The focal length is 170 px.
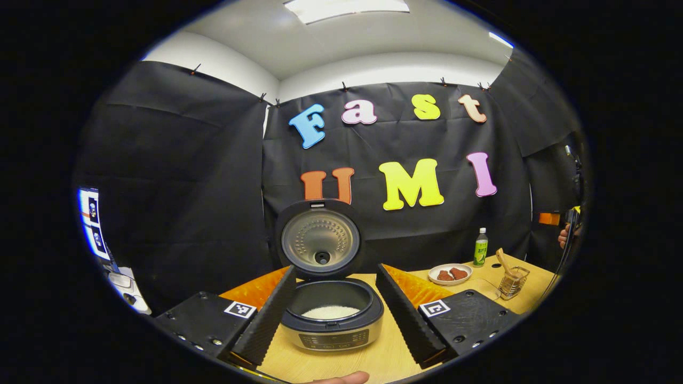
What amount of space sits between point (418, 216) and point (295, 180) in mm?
745

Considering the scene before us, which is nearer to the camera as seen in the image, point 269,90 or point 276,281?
point 276,281

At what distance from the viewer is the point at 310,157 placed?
1005mm

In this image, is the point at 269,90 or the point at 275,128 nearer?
the point at 275,128

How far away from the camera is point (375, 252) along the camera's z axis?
857mm

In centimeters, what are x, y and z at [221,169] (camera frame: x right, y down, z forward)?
(-65.5, -15.6, 74.5)

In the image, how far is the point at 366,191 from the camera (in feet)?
3.02

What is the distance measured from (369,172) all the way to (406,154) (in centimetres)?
24.9

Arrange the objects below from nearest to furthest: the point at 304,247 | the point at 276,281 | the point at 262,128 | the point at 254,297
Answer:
the point at 254,297 → the point at 276,281 → the point at 304,247 → the point at 262,128

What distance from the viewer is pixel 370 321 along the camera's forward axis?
0.22m

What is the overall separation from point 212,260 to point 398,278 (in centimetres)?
91.5

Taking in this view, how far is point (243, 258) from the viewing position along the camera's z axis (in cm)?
77.8

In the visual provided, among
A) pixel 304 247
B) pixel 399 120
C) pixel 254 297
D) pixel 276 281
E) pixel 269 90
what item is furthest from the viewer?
pixel 269 90

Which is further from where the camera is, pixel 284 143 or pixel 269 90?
pixel 269 90

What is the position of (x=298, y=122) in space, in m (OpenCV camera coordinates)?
(-0.298, -0.566, 1.039)

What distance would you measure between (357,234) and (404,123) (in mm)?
856

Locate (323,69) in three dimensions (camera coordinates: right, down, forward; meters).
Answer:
(-0.229, -1.825, 1.591)

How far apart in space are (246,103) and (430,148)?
1.24 metres

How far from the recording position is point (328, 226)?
0.40 metres

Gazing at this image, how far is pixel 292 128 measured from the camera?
3.437ft

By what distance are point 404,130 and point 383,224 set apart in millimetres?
635

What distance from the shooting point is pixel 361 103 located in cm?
96.5

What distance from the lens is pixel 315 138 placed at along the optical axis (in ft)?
3.31
